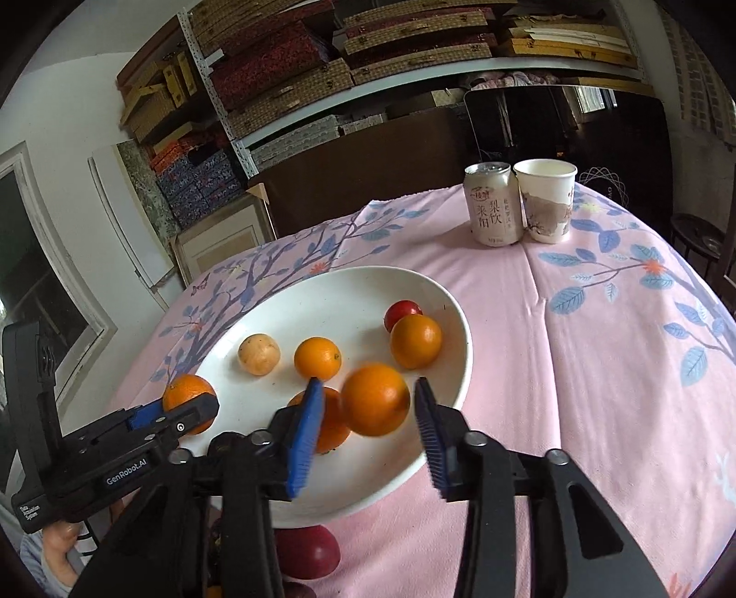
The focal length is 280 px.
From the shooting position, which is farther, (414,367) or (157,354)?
(157,354)

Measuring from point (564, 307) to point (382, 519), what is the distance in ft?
0.684

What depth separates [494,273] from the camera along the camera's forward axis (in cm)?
26.6

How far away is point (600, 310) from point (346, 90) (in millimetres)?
1068

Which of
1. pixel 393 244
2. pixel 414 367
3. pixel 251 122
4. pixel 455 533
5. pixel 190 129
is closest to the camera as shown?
pixel 455 533

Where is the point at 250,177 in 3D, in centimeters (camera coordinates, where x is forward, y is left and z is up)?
(105.8, 52.0, 59.6)

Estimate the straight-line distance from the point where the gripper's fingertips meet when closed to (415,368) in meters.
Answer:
0.075

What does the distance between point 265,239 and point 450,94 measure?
97.3cm

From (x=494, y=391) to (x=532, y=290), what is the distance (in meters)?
0.112

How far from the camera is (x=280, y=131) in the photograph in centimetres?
96.7

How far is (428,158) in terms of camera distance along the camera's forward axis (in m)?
0.906

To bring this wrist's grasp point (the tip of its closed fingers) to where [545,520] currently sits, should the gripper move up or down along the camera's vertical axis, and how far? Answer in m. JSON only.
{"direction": "down", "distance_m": 0.016}

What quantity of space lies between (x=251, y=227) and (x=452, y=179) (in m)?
0.841

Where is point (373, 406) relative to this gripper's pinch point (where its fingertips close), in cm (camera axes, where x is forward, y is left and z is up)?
(-1.2, 0.0, -0.3)

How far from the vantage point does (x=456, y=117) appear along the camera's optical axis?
797 mm

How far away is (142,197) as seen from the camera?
1.047 m

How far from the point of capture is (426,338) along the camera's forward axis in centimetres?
18.6

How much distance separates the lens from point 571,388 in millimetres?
148

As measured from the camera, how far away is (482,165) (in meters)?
0.276

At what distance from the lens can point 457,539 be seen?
11.1cm

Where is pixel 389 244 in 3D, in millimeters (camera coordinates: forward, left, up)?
(380, -27, 95)

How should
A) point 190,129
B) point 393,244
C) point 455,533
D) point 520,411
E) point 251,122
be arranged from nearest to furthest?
point 455,533
point 520,411
point 393,244
point 251,122
point 190,129

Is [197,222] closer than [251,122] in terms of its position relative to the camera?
No

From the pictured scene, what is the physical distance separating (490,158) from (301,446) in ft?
3.339

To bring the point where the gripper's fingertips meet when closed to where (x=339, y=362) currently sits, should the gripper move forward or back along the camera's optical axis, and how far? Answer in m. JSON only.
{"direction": "forward", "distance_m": 0.092}

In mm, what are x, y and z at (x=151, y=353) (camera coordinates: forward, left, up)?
(402, 401, -72)
